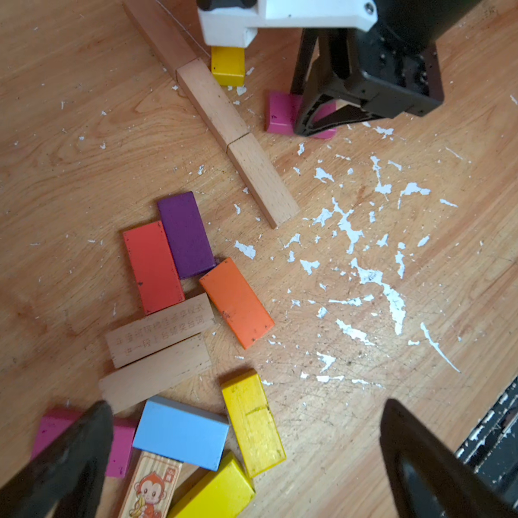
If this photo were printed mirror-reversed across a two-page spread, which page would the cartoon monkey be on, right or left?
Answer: right
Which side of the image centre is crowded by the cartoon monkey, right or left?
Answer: left
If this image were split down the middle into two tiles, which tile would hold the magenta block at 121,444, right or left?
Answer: left
